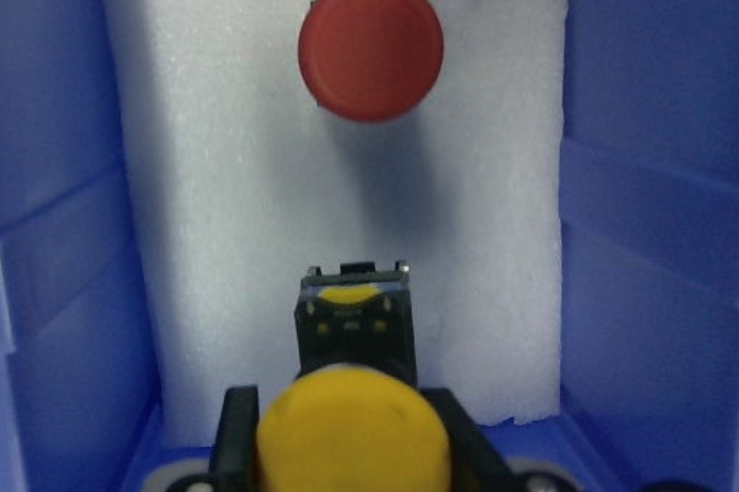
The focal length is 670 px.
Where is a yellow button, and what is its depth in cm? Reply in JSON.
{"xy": [352, 444], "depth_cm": 12.8}
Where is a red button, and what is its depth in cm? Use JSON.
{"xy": [373, 44], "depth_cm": 17.5}
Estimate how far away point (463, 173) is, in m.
0.259
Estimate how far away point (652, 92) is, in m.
0.197
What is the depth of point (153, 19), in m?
0.249
